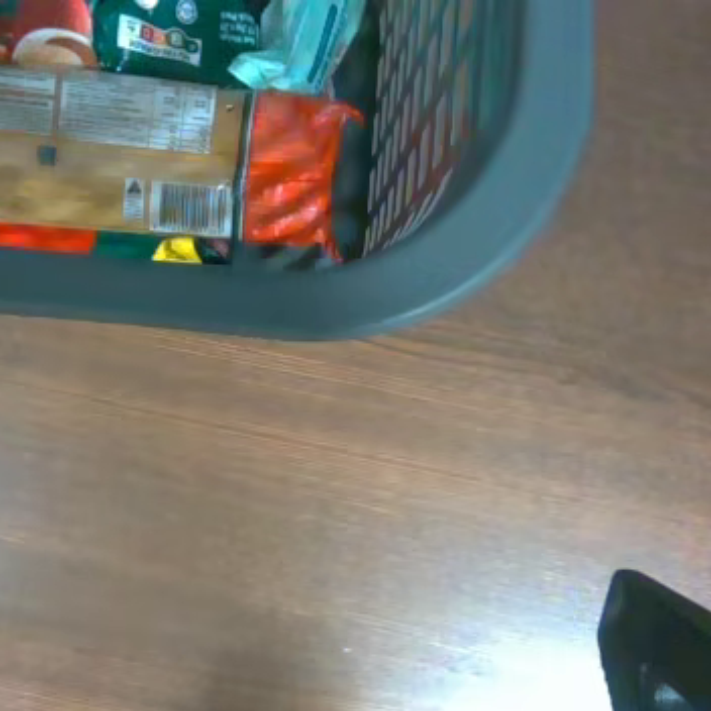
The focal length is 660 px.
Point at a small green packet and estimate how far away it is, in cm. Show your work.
Pixel: (164, 39)
Opposite edges: (95, 43), (257, 43)
Size in pixels = 257 − 95 = 162 px
True size ≈ 9.0 cm
Depth = focal length × true size / size in pixels = 660 × 9.0 / 162 = 36.7 cm
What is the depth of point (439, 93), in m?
0.232
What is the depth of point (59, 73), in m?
0.347
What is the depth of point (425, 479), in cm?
42.3
